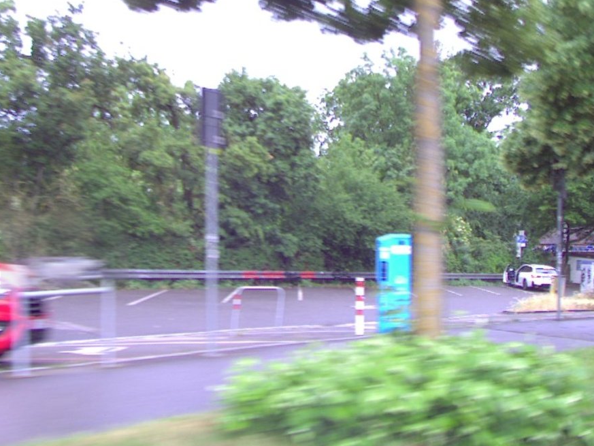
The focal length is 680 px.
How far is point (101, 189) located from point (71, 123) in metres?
2.65

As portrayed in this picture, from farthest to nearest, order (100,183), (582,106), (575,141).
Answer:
1. (100,183)
2. (575,141)
3. (582,106)

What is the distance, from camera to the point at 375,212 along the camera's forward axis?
3233 cm

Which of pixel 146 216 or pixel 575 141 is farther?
pixel 146 216

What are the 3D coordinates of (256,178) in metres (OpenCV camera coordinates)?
(-1.95, -2.01, 31.80)

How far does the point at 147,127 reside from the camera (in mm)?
25436

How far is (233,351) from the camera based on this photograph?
8.85 metres

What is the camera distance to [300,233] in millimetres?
31391

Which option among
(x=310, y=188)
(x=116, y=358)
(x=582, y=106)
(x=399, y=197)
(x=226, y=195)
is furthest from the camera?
(x=399, y=197)

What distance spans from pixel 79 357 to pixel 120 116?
19478 millimetres

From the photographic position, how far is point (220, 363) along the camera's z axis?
7986 mm

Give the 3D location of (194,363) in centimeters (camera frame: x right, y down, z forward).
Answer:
(-123, 160, 789)

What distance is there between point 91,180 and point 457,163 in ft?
88.3

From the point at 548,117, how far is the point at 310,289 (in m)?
16.2

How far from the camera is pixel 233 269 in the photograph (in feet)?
90.8

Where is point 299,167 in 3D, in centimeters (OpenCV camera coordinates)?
(4, -225, 2889)

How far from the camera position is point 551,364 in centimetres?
812

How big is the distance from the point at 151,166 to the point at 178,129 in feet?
9.29

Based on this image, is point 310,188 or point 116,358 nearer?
point 116,358

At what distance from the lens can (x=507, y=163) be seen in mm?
17015

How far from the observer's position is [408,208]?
3335 centimetres

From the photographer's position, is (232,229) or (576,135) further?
(232,229)

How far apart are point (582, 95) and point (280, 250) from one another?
19336mm
